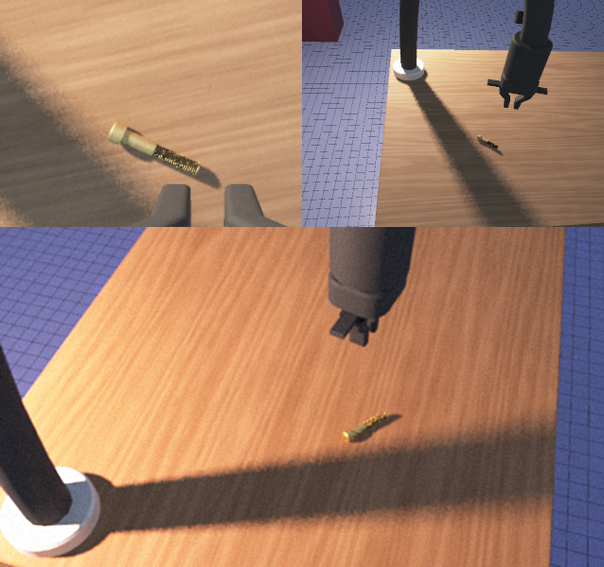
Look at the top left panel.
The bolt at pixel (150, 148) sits 264 mm from the camera.
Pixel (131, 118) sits 269 mm from the camera.
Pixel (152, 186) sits 283 mm from the camera.
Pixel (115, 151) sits 278 mm from the camera.
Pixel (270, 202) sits 277 mm from the camera.
